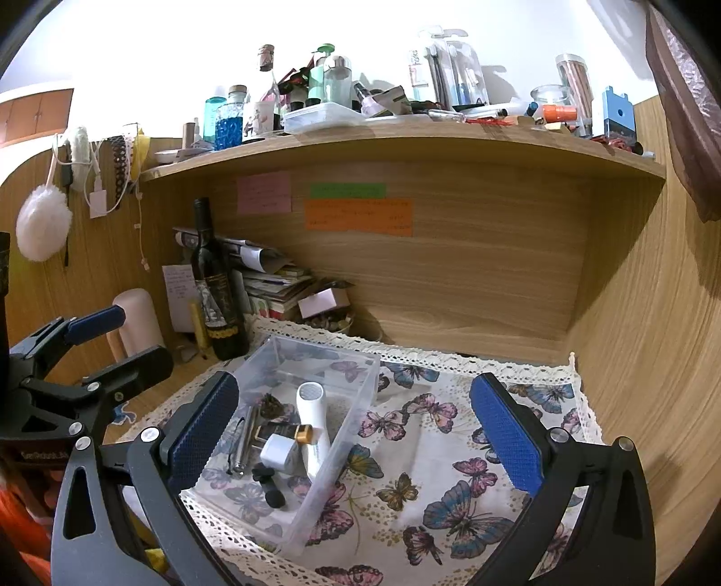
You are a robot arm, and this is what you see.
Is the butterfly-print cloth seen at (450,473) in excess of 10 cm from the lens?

yes

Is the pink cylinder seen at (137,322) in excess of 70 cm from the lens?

no

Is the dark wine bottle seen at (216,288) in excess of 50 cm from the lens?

no

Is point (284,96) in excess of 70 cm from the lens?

no

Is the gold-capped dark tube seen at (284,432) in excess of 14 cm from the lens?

yes

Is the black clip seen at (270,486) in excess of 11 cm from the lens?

yes

